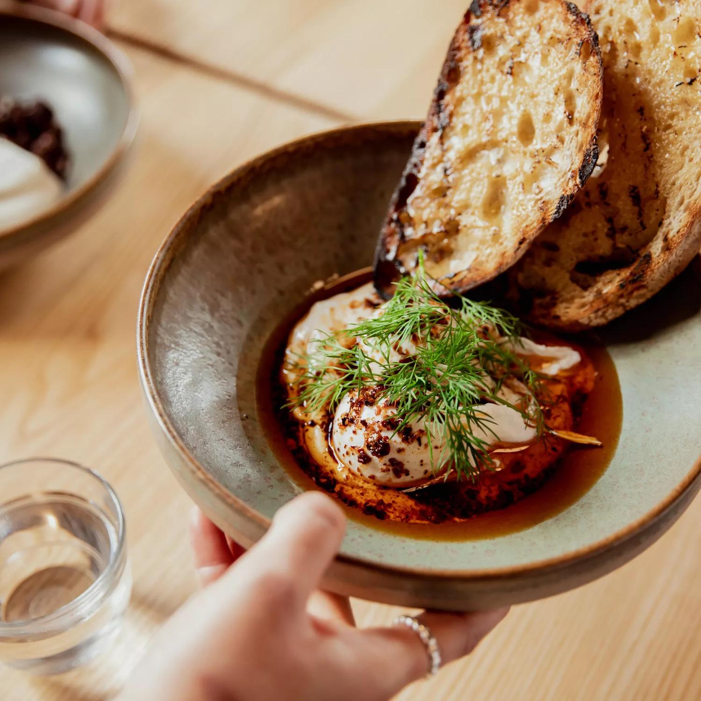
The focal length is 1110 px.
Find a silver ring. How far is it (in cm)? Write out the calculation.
Pixel: (424, 639)
Opposite edges: (406, 615), (440, 665)
Apparent span = √((440 − 406)² + (665 − 615)²) = 60 px
Real span ≈ 1.9 cm
Depth = focal length × real span / apparent span = 1110 × 1.9 / 60 = 35.1 cm
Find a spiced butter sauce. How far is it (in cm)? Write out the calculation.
Pixel: (438, 500)
Opposite edges: (264, 430), (601, 472)
Apparent span = √((601 − 264)² + (472 − 430)²) = 340 px
Real span ≈ 12.6 cm
Depth = focal length × real span / apparent span = 1110 × 12.6 / 340 = 41.1 cm
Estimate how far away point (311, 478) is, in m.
0.413
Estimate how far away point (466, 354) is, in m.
0.414
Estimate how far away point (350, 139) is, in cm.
48.2
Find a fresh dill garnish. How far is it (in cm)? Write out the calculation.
Pixel: (428, 370)
Opposite edges: (308, 349), (542, 391)
Apparent span = √((542 − 308)² + (391 − 349)²) = 238 px
Real span ≈ 9.0 cm
Depth = focal length × real span / apparent span = 1110 × 9.0 / 238 = 42.0 cm
